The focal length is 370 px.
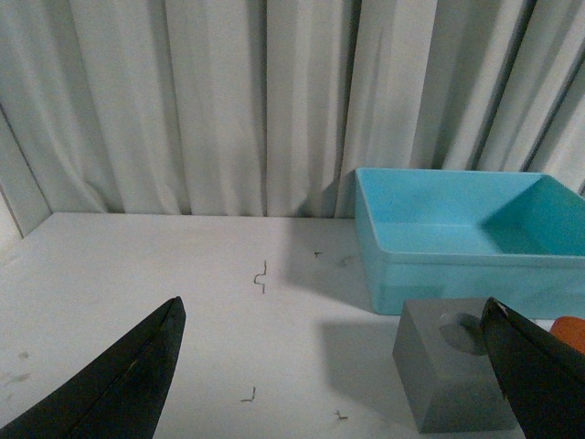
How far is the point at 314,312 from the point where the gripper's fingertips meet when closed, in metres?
0.373

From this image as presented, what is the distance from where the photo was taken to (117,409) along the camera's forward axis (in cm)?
6.9

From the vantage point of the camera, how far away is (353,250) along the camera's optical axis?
57.6cm

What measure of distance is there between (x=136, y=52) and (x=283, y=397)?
1.577ft

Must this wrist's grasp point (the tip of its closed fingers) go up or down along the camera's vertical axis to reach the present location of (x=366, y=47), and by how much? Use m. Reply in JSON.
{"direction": "up", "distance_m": 0.261}

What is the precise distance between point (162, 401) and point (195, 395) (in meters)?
0.311

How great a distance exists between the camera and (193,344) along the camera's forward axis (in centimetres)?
41.8

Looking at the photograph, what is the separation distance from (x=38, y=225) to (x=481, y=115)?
750 millimetres

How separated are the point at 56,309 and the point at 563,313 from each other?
2.089 feet

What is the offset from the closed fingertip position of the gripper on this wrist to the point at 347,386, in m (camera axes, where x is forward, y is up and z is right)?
(0.272, -0.145, 0.048)

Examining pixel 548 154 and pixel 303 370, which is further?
pixel 548 154

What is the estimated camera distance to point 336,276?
0.521 metres

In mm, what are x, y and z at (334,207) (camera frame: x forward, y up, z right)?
(645, 31, 74)

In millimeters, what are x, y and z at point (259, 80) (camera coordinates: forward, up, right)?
(533, 210, -48)

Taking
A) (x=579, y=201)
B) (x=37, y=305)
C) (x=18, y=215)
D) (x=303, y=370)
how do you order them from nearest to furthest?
(x=303, y=370)
(x=37, y=305)
(x=579, y=201)
(x=18, y=215)

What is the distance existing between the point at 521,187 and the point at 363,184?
0.866 ft

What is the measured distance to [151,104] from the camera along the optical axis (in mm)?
544

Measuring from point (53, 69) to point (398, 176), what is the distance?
1.773 feet

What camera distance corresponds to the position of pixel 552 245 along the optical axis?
1.864ft

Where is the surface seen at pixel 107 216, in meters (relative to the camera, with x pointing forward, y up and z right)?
(0.650, 0.015, -0.331)

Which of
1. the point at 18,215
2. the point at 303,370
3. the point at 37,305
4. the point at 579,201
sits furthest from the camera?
the point at 18,215

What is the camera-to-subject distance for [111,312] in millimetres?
458

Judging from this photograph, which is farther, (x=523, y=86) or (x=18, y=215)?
(x=18, y=215)

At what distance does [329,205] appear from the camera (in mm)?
643

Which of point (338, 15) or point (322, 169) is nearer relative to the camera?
point (338, 15)

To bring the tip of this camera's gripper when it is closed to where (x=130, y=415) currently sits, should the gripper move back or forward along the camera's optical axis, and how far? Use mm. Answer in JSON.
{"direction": "back", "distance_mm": 28}

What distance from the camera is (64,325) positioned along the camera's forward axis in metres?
0.439
